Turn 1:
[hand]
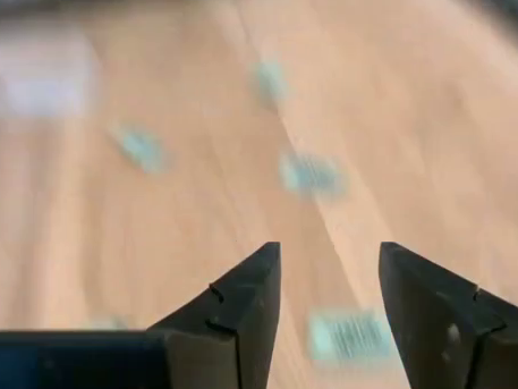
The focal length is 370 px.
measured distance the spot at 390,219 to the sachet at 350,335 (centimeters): 9.4
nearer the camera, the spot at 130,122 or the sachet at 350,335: sachet at 350,335
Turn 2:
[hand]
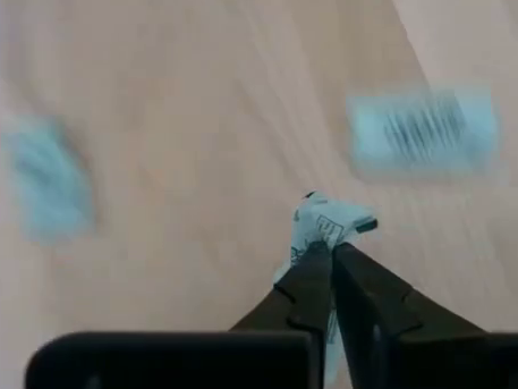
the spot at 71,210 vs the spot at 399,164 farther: spot at 71,210
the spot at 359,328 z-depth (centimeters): 7.7
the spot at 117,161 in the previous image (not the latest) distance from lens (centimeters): 34.9
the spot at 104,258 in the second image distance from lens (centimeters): 16.9
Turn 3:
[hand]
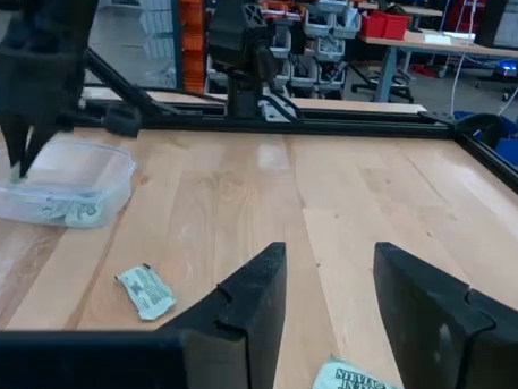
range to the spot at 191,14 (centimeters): 225.1
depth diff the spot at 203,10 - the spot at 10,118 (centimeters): 181.0
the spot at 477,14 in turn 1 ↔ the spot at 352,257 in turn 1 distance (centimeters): 33.9
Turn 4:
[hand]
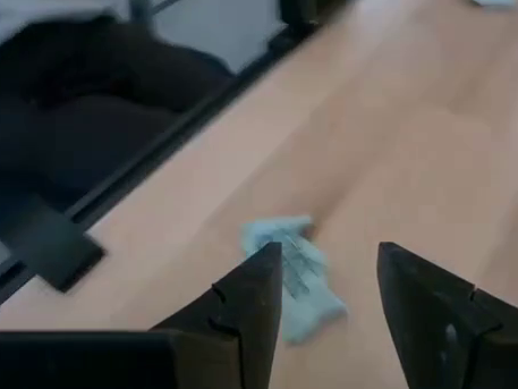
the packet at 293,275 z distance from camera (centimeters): 15.1
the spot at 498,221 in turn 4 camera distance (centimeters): 15.5
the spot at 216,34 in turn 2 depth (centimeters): 18.1
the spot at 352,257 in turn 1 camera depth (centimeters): 26.5
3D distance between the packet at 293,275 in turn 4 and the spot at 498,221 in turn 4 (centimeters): 9.6
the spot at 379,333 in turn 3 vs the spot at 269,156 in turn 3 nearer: spot at 379,333 in turn 3
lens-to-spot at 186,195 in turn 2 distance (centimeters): 16.7
